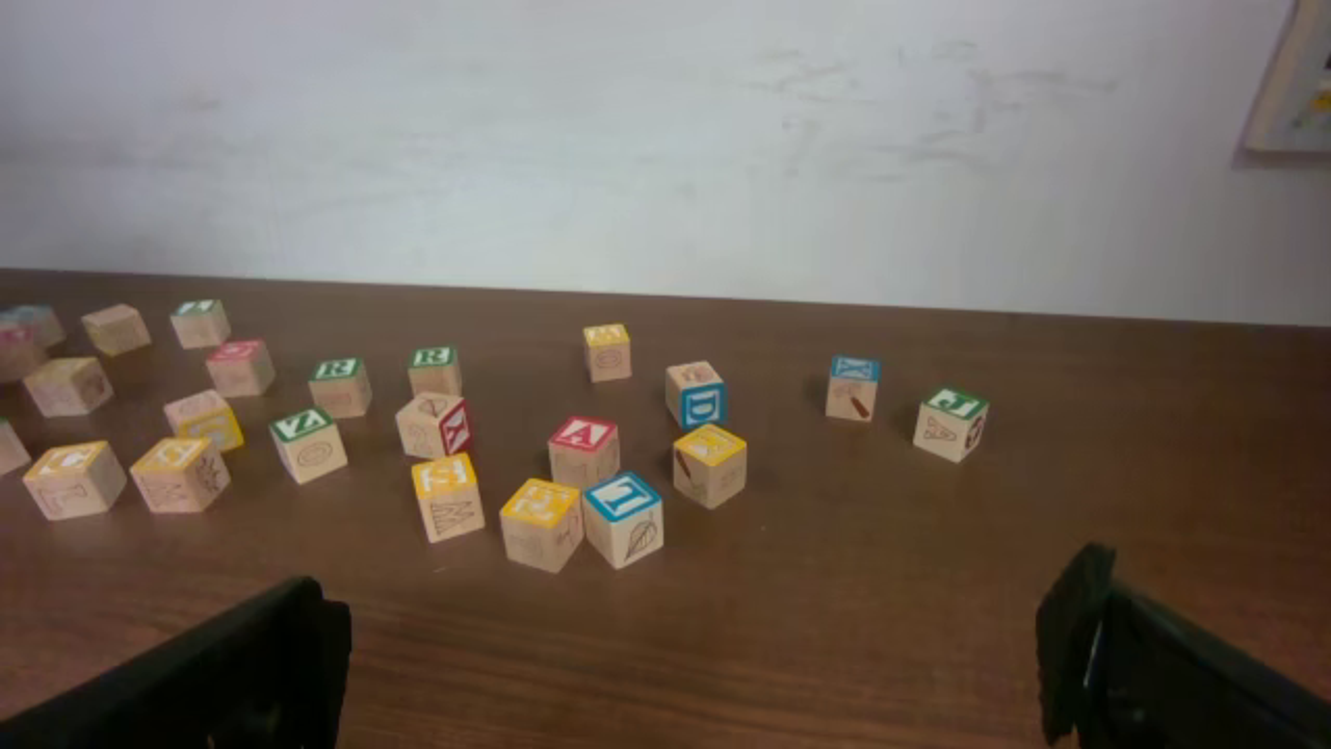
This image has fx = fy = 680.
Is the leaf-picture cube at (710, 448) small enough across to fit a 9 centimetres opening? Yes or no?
Yes.

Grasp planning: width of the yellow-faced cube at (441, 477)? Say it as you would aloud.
Three centimetres.

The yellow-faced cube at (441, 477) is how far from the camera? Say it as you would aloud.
Thirty-six centimetres.

